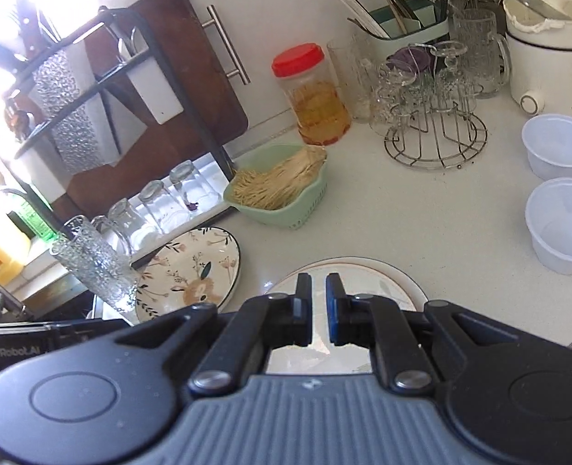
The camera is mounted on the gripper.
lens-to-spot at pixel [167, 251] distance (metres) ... 0.523
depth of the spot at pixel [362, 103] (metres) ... 0.561
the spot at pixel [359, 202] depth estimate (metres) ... 0.466
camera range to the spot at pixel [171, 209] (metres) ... 0.581
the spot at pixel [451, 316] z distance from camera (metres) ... 0.080
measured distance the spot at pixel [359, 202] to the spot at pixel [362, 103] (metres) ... 0.212
